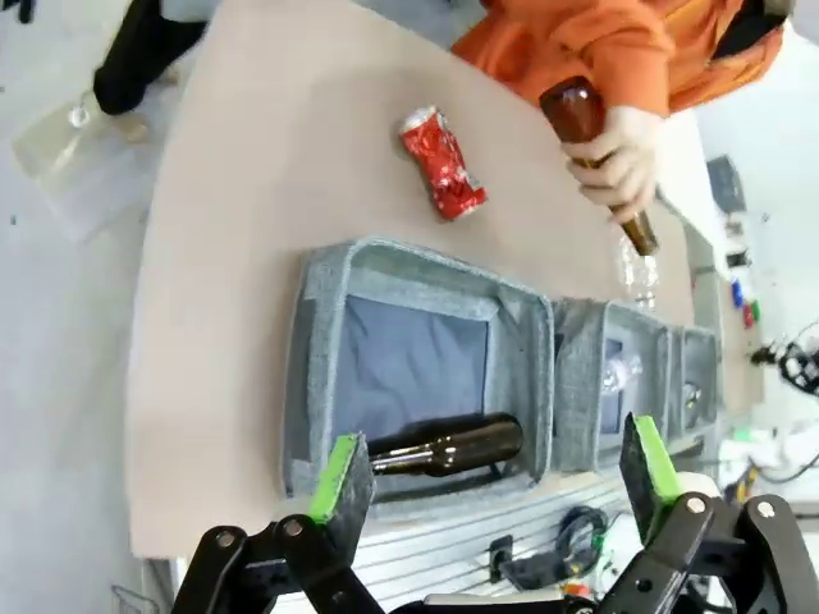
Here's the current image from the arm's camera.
1. Would you mind estimating how wide the red can near (x=458, y=195) is in inches? Tell me briefly.
Just about 1.9 inches.
2. Guess the length of the red can near (x=458, y=195). In inches, please. Tell me briefly.
About 4.9 inches.
3. what depth is the red can near (x=458, y=195) at
In inches, please. Tell me briefly.
Close to 19.4 inches.
